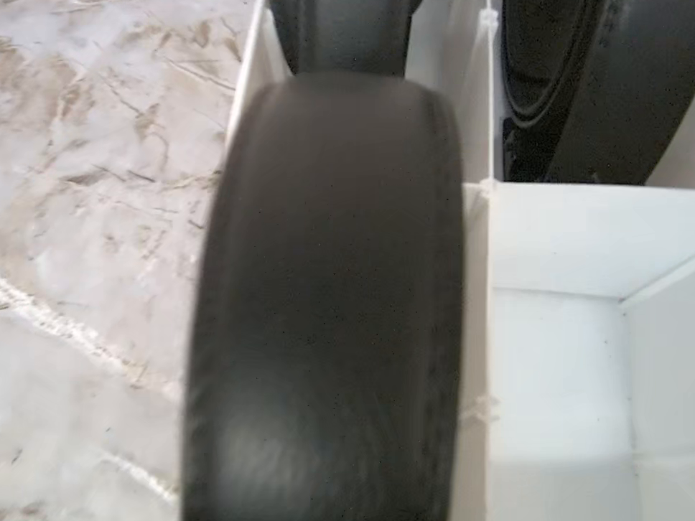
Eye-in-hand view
The estimated depth of the spot at pixel <162, 458> from the camera is 191 mm.
Between the spot at pixel <140, 387> and the spot at pixel <629, 111>, the nearer to the camera turns out to be the spot at pixel <629, 111>.
Depth-wise, the spot at pixel <206, 29> exceeds the spot at pixel <557, 168> by 93 mm.
The distance from the camera to the spot at pixel <520, 332> is 209 mm.
The 3D distance between the spot at pixel <140, 387> and the spot at pixel <629, 111> comes to 210 mm.
Seen from the camera, the spot at pixel <643, 394> lies at a depth of 195 mm.
